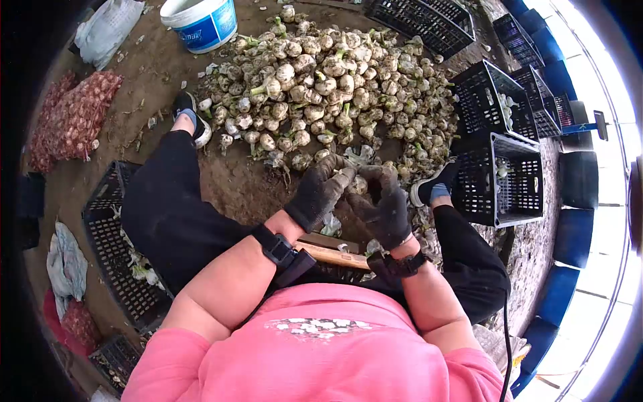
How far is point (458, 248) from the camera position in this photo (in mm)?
430

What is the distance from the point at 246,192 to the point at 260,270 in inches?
14.80

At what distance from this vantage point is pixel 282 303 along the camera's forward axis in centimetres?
27.3

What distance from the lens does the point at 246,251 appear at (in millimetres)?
259

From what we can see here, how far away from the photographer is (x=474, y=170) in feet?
1.91

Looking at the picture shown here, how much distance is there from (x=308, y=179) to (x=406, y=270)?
214 mm

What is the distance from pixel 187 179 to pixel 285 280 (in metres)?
0.29

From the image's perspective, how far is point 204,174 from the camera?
548 mm

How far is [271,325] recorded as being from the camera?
0.19 m

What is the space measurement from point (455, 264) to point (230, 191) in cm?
64.4

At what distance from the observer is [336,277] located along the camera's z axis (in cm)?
46.5

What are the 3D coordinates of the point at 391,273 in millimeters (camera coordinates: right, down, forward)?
(109, 119, 346)

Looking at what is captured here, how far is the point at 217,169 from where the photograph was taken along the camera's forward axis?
0.55m

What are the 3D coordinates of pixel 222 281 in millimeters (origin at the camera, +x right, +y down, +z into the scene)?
(-147, 101, 240)

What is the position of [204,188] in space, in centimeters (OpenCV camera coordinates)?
(-39.5, -6.0, 55.3)

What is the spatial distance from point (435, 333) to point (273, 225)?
31.5 cm

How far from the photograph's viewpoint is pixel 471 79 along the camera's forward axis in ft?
1.75
